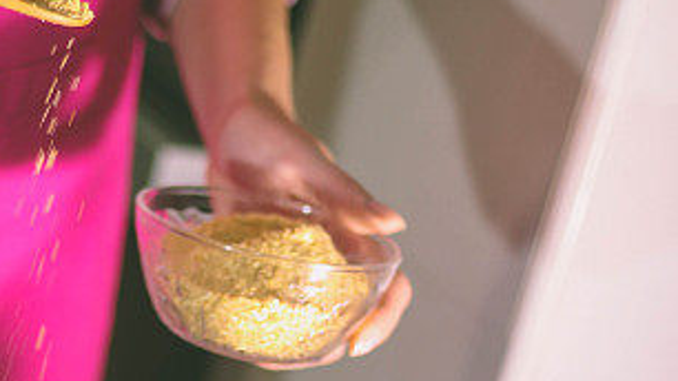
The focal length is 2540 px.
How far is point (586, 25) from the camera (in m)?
1.231
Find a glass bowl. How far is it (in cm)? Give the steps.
Location: (258, 282)
Endpoints: (140, 253), (375, 306)
Size in the image = √((375 − 140)² + (306 − 253)²) = 241 px
True size ≈ 9.8 cm
Depth = focal length × true size ÷ size in the image = 2540 × 9.8 ÷ 241 = 103.3 cm
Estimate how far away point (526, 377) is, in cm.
127.2
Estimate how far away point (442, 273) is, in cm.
136.7
